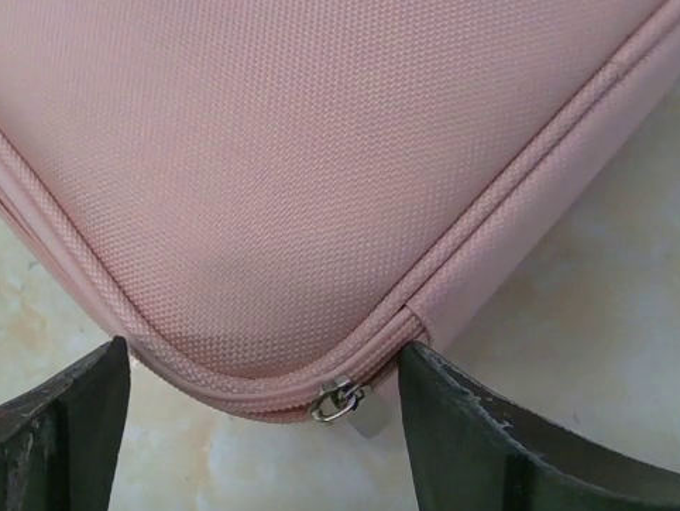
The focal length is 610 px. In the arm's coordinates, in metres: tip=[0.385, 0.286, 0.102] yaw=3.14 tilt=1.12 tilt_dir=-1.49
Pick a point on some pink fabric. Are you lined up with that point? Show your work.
Pink fabric: pixel (254, 112)
Spot straight below the gripper: (262, 359)
Gap right in the picture ≈ 0.001 m
Gap up in the picture ≈ 0.057 m
Picture right, in the arm's axes = (cos(yaw), sin(yaw)) = (cos(3.14), sin(3.14)) = (-1.000, 0.002)
Picture up, in the arm's axes = (-sin(yaw), cos(yaw)) = (-0.002, -1.000)
Move = gap right × picture right + gap up × picture up = 0.001 × (-1.000, 0.002) + 0.057 × (-0.002, -1.000) = (-0.001, -0.057) m
Target = tip + move = (0.385, 0.286) + (-0.001, -0.057) = (0.384, 0.229) m
Length of the move = √((-0.001)² + (-0.057)²) = 0.057 m
Lined up (within 0.02 m)? 0.057 ≥ 0.02, so no
